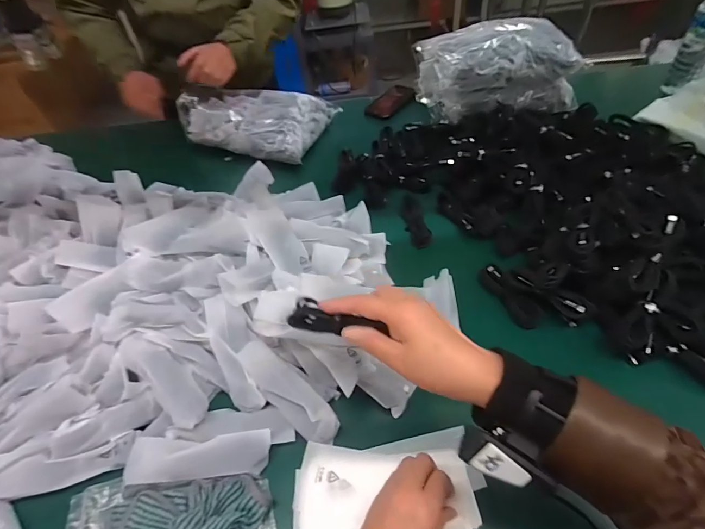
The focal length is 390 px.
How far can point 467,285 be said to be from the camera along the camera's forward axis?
26.34 inches

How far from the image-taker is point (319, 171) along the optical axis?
2.798ft

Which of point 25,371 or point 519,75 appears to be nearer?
point 25,371

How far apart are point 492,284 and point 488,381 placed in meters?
0.323

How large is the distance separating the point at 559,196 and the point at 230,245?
1.704ft

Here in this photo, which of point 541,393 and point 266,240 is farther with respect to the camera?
point 266,240

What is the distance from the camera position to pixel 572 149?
2.170 feet

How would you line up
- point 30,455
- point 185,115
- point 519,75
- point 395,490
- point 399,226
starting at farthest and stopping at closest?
point 185,115 → point 519,75 → point 399,226 → point 30,455 → point 395,490

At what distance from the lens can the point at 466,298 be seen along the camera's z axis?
0.673 metres

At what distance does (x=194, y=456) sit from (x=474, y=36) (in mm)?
887

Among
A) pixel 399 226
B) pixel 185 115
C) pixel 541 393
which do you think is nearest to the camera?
pixel 541 393

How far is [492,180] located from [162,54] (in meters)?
0.892

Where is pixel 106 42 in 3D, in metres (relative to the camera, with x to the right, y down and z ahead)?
(-0.561, -0.508, 0.899)

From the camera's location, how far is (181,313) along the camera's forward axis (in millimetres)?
496

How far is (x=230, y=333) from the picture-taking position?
49.3 centimetres

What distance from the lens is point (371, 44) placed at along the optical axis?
7.035 ft

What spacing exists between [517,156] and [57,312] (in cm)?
73.2

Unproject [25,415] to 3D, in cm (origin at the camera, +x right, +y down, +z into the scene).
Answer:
(-39.8, 18.4, 47.9)

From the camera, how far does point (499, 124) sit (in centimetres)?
74.4

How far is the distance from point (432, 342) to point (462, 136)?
608 mm

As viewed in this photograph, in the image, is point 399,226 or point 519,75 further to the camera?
point 519,75

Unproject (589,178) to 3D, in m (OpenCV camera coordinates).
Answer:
(0.394, -0.142, 0.640)

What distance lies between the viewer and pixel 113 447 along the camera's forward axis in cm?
46.1
